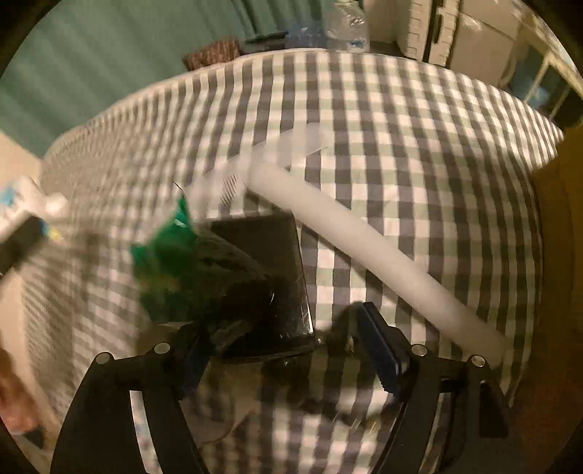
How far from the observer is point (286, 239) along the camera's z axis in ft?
0.340

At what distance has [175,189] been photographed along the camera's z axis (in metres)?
0.142

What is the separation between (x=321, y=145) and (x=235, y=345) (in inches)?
4.61

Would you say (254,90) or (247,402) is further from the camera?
(254,90)

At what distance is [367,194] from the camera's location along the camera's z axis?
0.111 m

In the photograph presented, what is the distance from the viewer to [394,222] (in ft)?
0.344

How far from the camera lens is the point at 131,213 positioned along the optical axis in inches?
5.82

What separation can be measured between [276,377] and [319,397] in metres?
0.024

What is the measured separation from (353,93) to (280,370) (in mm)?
176

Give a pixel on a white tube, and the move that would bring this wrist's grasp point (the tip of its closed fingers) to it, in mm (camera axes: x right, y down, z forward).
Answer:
(368, 241), offset (35, -38, -27)

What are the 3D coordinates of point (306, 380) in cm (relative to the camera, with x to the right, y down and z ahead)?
(0.7, 6.7, 9.7)

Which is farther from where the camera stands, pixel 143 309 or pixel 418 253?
pixel 143 309

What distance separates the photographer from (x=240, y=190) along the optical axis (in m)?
0.127

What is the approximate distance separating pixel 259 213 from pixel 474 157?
0.458 ft

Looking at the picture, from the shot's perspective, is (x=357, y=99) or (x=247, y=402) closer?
(x=247, y=402)

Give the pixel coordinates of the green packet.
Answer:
[164,248]

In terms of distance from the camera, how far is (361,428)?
0.082 metres

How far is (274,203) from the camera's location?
11.6 cm

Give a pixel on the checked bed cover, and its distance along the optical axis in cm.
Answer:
(419, 120), 11.3 cm

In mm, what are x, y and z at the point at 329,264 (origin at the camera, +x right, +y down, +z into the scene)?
(18, 10, 106)
